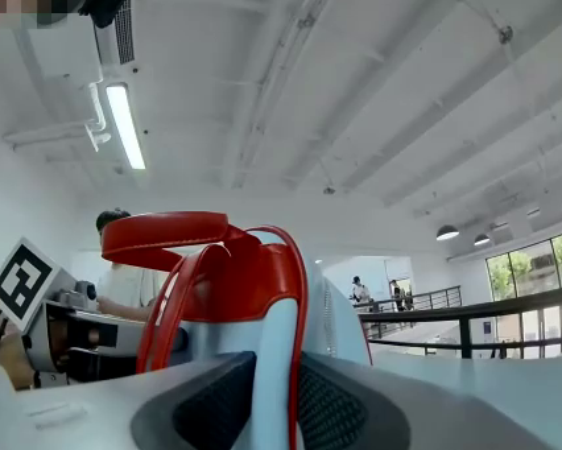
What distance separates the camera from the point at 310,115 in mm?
2932

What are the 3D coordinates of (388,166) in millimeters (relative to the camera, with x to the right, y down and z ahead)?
(2424, -1360, 4232)

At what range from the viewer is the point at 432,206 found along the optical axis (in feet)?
18.14

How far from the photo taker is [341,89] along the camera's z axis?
2533mm

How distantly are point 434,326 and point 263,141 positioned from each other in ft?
24.81

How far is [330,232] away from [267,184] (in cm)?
187.2

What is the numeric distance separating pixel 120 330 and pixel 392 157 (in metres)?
4.60

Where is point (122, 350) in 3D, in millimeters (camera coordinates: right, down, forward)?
(-147, 111, 130)

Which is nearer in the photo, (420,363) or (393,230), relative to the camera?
(420,363)

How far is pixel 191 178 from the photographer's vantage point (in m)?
3.69

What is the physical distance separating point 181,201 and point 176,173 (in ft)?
1.75

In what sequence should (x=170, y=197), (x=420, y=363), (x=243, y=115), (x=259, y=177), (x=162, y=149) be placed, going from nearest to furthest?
(x=420, y=363) < (x=243, y=115) < (x=162, y=149) < (x=170, y=197) < (x=259, y=177)

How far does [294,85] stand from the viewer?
2.42 m

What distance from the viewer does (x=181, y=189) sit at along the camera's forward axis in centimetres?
364.6

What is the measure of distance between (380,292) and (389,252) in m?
2.14

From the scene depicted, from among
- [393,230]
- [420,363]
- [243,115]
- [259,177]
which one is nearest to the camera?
[420,363]

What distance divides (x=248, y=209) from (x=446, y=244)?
7.98 meters

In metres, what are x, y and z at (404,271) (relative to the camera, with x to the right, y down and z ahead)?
(4.174, 1.455, 6.006)

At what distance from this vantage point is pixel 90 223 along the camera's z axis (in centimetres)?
286.9

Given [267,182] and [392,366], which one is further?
[267,182]

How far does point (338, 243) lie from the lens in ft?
15.54

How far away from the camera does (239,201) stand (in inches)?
158.80
